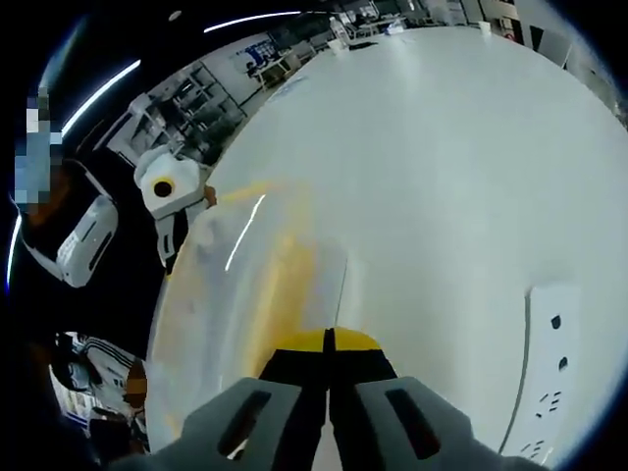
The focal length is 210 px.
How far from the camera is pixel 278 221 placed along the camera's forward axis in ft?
0.798

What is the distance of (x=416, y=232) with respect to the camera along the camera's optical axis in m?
0.158

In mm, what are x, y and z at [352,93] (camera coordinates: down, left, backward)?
(-303, -57, -352)

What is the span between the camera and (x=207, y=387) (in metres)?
0.170

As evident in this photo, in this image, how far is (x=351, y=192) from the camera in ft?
0.692

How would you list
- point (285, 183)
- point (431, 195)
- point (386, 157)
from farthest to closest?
point (285, 183) > point (386, 157) > point (431, 195)

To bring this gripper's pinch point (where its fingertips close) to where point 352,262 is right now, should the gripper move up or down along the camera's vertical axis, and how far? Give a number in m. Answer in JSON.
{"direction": "up", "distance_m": 0.036}

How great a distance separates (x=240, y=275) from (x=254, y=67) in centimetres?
625.8

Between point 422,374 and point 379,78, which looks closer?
point 422,374

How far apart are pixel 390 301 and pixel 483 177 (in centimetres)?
14.5

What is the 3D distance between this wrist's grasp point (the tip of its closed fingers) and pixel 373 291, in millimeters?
38

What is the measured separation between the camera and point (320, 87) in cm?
46.8

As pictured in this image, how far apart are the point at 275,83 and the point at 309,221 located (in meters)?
6.183

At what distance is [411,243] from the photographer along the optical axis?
0.155m

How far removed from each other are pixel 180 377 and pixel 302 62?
6.600m

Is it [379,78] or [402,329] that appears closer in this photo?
[402,329]

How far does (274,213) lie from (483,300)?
239mm

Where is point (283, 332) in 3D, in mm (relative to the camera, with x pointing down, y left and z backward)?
(83, 38, -171)

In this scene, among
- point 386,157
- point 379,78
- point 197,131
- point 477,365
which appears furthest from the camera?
point 197,131

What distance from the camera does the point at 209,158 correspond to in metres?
3.240

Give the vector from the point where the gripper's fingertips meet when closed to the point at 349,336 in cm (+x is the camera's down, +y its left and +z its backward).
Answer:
(-0.8, -0.1, 3.3)

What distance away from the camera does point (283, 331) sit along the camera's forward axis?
0.171 meters

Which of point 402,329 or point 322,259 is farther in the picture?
point 322,259

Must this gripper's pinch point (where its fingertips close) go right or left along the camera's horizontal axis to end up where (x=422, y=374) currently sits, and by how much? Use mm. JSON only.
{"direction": "right", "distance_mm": 53}

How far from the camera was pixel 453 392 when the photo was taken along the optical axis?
0.087 m

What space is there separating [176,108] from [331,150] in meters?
4.566

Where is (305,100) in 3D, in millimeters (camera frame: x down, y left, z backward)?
(-358, 51, -447)
